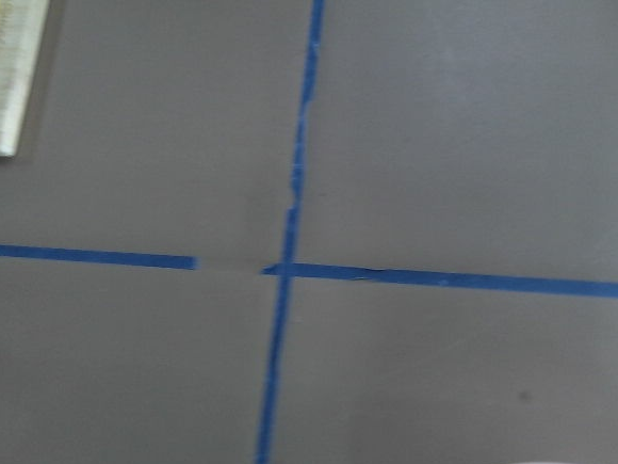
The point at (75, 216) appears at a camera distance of 41.5 centimeters.
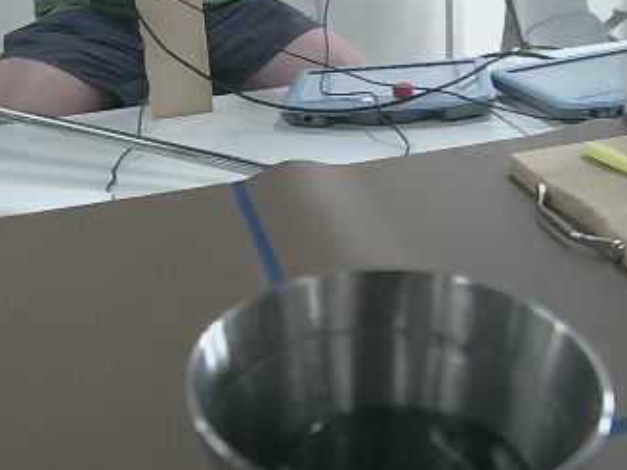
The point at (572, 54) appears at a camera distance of 139.1 centimeters.
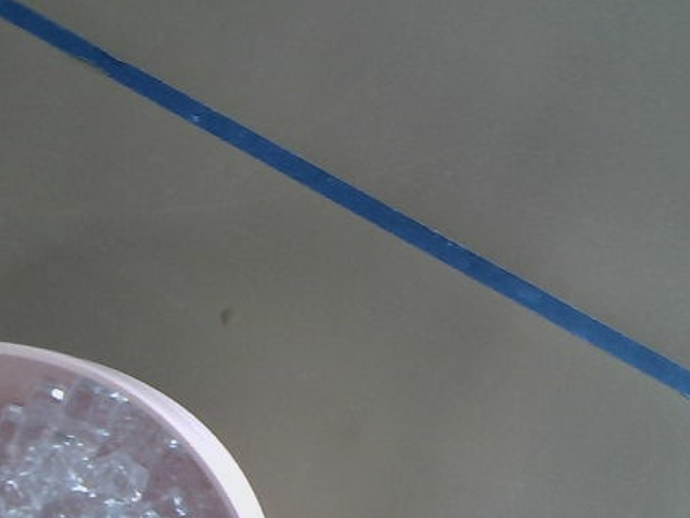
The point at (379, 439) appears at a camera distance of 32.5 centimeters.
